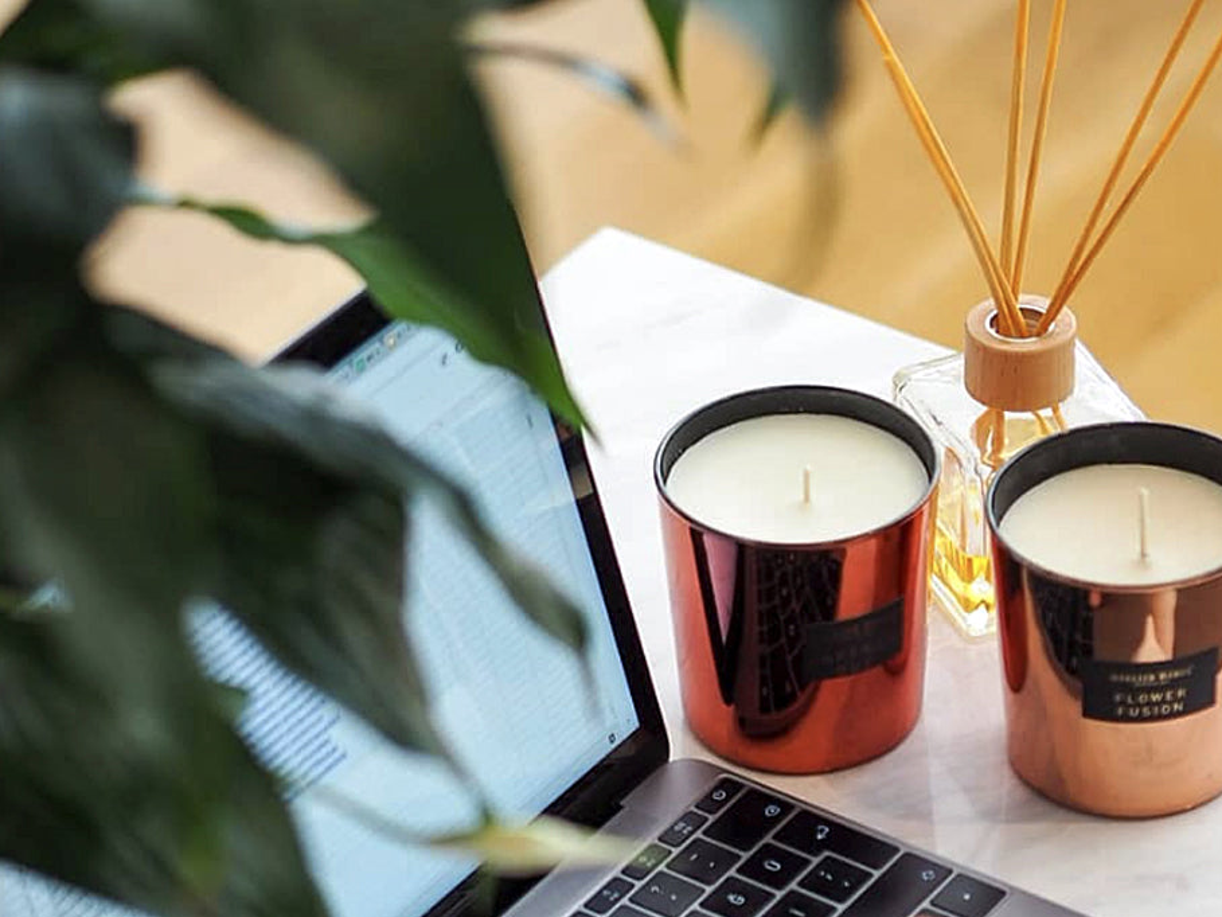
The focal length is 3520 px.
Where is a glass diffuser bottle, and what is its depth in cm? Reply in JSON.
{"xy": [995, 432], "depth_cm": 111.1}
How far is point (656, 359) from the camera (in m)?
1.246
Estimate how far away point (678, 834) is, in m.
1.037
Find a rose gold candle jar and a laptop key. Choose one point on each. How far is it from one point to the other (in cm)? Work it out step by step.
Rose gold candle jar: pixel (1129, 643), depth: about 99.5 cm
Laptop key: pixel (836, 839), depth: about 103.3 cm
Gap across the image: about 10.0 cm
Depth gap = 103.3 - 99.5 = 3.8 cm
Straight-line distance = sqrt(gap across the image^2 + depth gap^2) = sqrt(10.0^2 + 3.8^2) = 10.7 cm
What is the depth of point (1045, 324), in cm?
107.8
